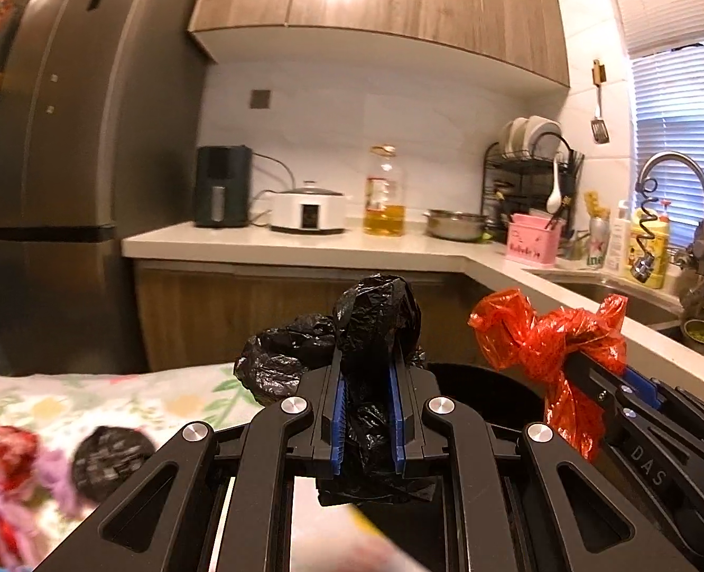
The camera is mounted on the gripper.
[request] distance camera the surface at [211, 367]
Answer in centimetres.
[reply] 51 centimetres
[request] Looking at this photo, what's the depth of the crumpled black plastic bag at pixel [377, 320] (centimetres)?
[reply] 11 centimetres
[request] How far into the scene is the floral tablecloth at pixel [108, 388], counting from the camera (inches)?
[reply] 15 inches
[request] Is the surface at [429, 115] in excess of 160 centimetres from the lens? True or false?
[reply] False
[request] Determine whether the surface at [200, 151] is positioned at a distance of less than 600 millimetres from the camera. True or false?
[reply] False
